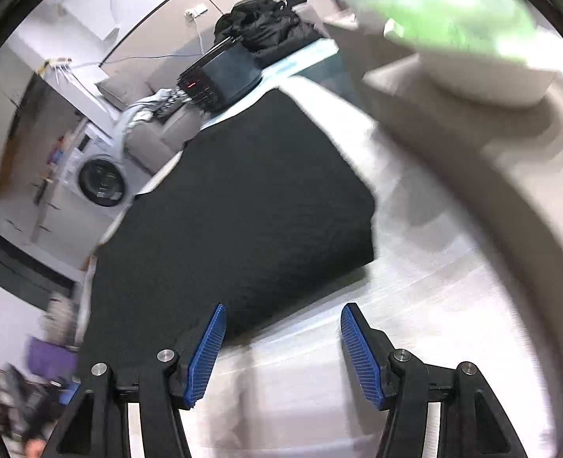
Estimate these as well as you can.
**Point [428, 255] — depth, in cm? A rough figure will do. Digits only.**
13

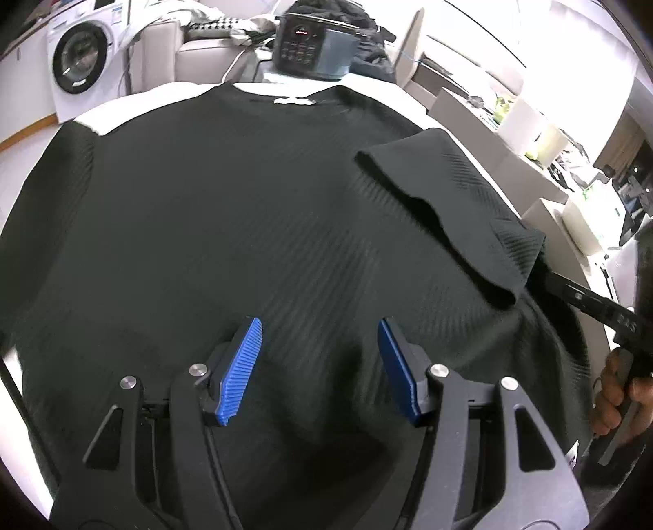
**Point [461, 187] — depth, in cm? A rough figure will do. Digits only.**
22

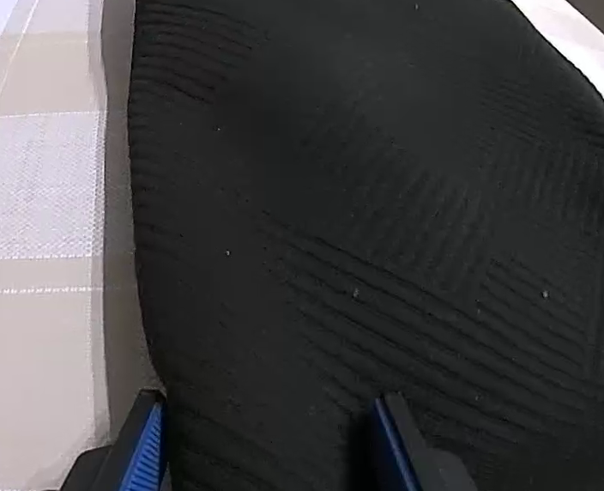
**Point [431, 436] — depth, in cm? A rough figure will do. Digits only.**
13

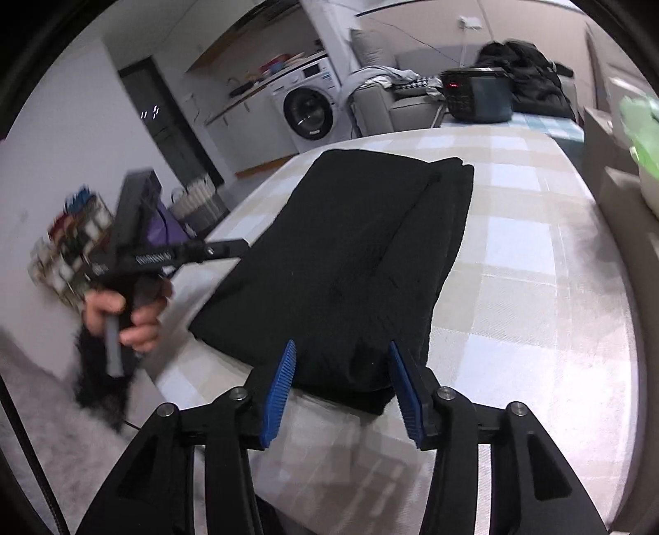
**Point [180, 143] — depth, in cm? A rough figure will do. Digits only.**
231

